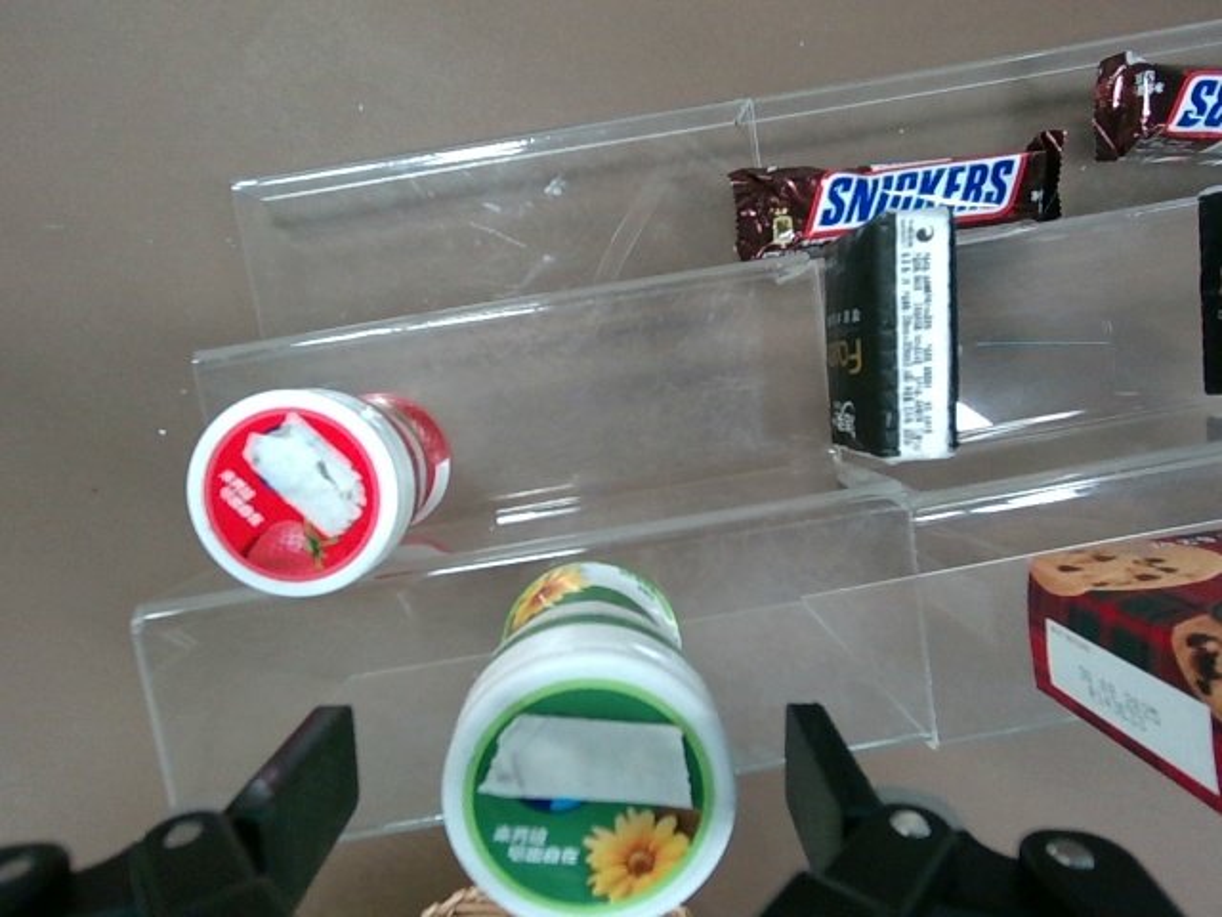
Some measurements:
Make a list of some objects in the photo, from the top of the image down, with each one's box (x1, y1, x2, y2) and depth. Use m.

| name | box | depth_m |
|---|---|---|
| clear acrylic display rack | [132, 23, 1222, 837] | 0.271 |
| brown snickers bar | [1094, 52, 1222, 162] | 0.312 |
| brown snickers bar | [729, 130, 1065, 260] | 0.314 |
| red white plastic bottle | [187, 390, 451, 596] | 0.187 |
| red cookie box | [1027, 531, 1222, 812] | 0.173 |
| green white plastic bottle | [443, 562, 735, 917] | 0.131 |

